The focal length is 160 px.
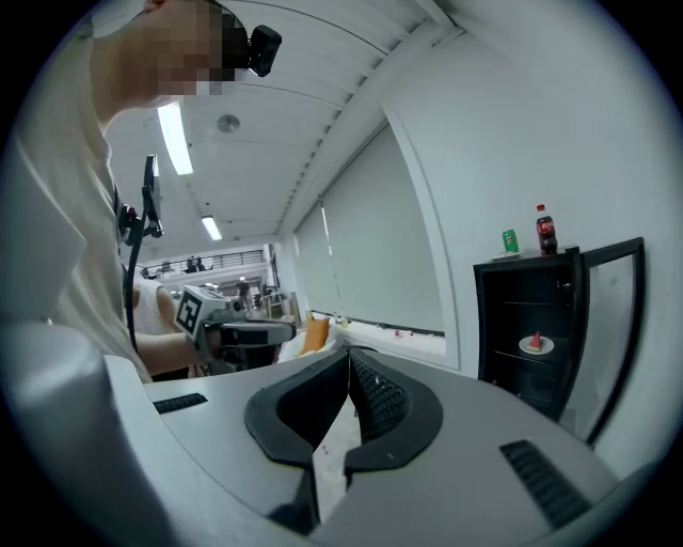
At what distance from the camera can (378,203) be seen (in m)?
1.635

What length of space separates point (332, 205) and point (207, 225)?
89.48 inches

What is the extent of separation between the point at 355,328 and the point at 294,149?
8.371 feet

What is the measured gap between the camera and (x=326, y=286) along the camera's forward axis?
9.279 ft

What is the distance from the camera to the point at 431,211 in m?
0.977

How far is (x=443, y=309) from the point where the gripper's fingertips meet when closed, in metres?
1.131

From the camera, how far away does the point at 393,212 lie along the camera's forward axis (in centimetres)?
149.9

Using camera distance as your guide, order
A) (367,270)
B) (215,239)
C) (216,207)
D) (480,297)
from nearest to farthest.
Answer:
(480,297)
(367,270)
(216,207)
(215,239)

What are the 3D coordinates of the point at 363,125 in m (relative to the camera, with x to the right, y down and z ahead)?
(0.174, -1.548, 1.379)

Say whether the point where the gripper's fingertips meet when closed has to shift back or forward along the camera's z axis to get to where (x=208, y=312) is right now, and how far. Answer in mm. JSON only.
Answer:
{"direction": "forward", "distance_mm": 76}

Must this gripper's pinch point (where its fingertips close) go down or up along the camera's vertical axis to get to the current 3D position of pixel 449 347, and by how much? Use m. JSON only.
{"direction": "down", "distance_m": 0.494}

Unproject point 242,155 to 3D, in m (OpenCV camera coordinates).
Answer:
(-1.332, -1.472, 1.594)

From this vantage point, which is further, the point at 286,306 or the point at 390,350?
the point at 286,306

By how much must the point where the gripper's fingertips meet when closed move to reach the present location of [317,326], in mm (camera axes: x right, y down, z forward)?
(-394, 704, 2001)

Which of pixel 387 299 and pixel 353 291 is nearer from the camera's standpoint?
pixel 387 299

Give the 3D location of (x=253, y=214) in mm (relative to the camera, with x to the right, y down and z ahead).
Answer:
(-1980, -1194, 3043)

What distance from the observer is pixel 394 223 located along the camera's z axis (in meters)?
1.512

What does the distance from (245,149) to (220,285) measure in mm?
4365

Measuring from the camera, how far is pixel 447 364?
0.988m

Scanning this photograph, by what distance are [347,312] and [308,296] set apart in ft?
4.698

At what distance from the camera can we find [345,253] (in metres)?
2.238

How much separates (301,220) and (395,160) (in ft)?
8.287

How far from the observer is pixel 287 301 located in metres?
4.304

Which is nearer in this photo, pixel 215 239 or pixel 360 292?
pixel 360 292

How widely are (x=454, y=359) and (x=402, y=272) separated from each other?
869 mm

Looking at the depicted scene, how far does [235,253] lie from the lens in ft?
15.176

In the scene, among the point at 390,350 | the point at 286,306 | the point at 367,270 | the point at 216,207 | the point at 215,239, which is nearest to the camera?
the point at 390,350
